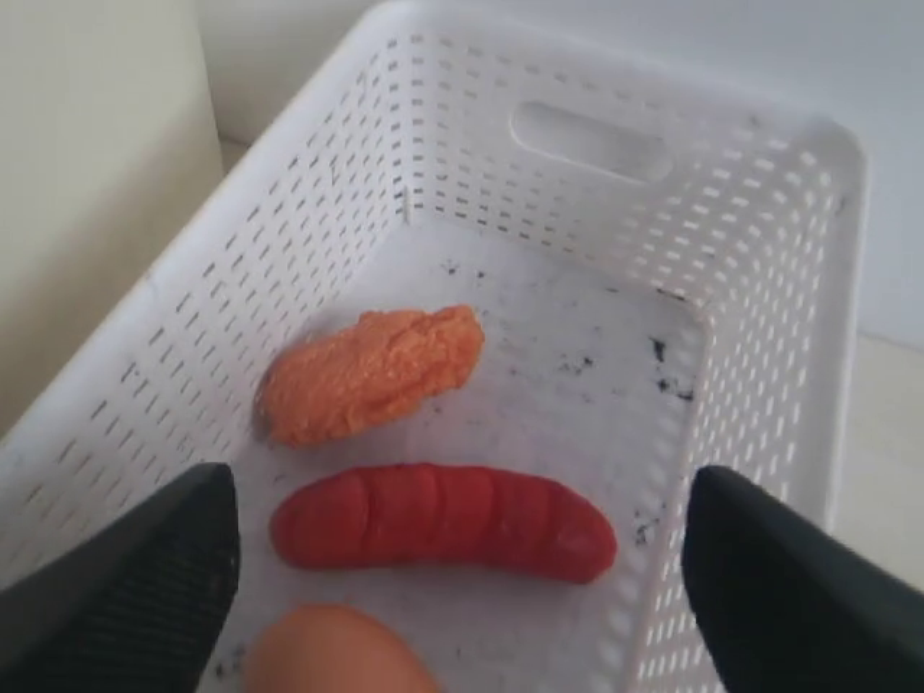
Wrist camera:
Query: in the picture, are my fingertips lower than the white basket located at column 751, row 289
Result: yes
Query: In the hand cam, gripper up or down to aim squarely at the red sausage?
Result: down
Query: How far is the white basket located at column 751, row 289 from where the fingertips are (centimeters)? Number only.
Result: 15
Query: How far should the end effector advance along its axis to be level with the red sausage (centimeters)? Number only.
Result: 6
